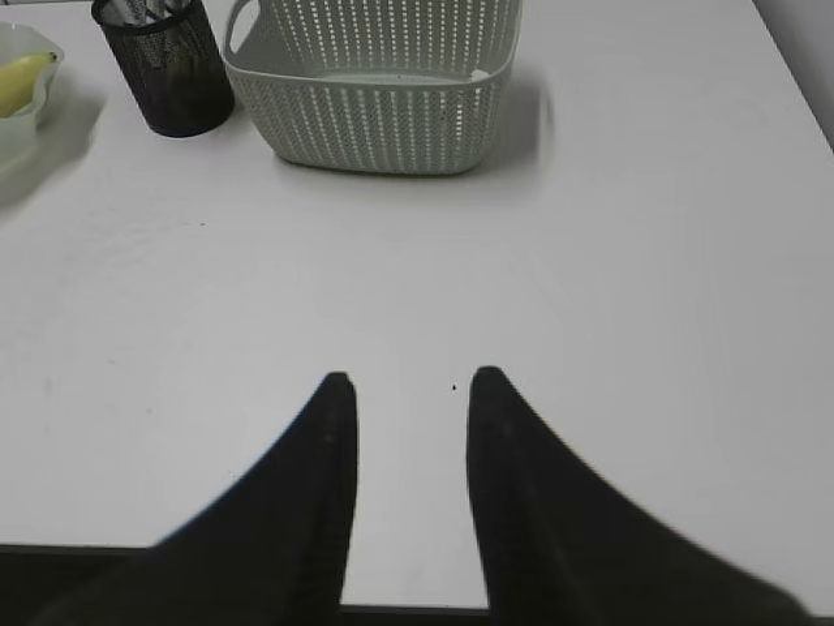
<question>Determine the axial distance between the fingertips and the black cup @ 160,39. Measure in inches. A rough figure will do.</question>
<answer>16 in along the approach axis.</answer>
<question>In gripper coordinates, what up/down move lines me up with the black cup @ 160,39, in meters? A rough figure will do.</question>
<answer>Go 0.04 m up.</answer>
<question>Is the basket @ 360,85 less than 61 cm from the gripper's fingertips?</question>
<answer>yes</answer>
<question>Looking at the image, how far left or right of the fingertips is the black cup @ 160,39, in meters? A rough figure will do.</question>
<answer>Around 0.17 m left.</answer>
